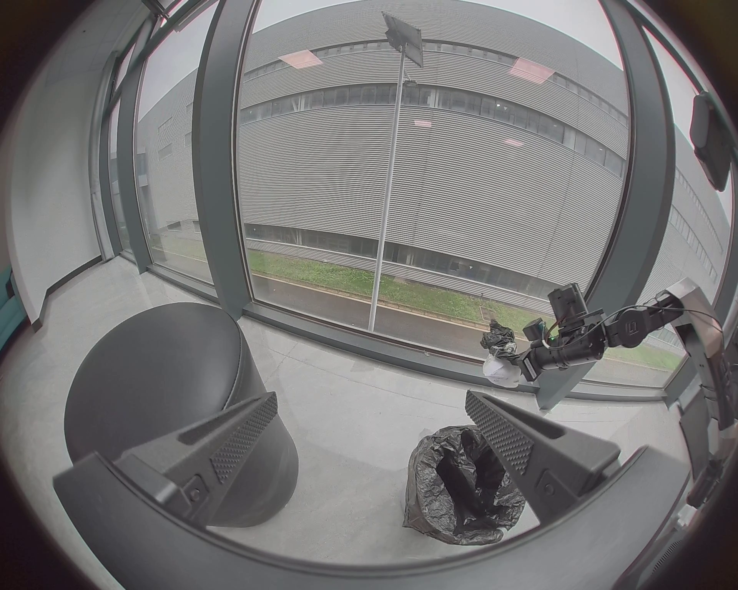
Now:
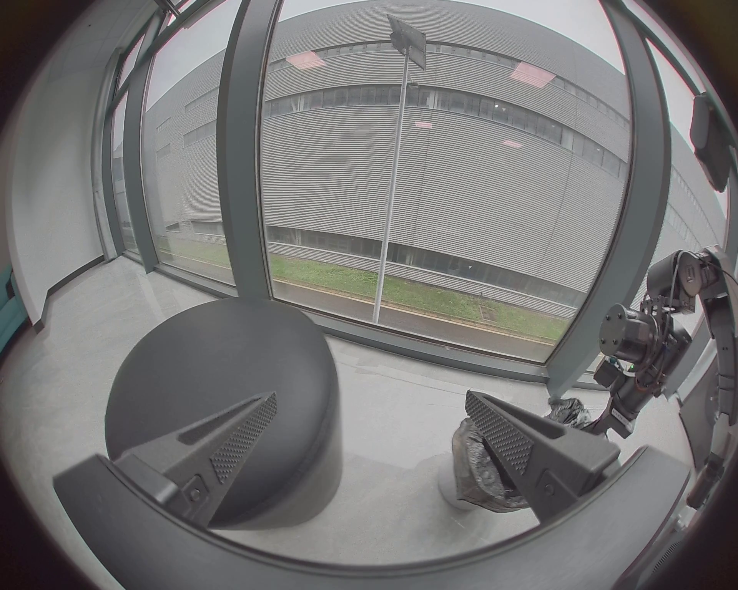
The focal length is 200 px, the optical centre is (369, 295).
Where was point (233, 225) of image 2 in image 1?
[209, 226]
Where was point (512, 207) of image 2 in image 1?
[494, 199]
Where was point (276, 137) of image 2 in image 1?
[249, 138]
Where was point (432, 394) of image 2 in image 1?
[407, 403]
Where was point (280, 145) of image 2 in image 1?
[253, 146]
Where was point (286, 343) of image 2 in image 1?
[202, 345]
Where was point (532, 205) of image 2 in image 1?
[517, 196]
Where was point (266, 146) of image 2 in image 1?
[241, 147]
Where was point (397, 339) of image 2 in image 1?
[374, 343]
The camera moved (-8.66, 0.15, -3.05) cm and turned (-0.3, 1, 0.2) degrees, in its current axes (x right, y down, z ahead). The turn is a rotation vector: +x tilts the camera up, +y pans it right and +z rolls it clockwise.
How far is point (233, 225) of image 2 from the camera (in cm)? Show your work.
In image 1: (209, 226)
Lens distortion: too large to triangulate
Estimated depth ≈ 50.9 cm
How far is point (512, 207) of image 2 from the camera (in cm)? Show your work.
In image 1: (494, 199)
Lens distortion: too large to triangulate
Estimated depth ≈ 40.1 cm
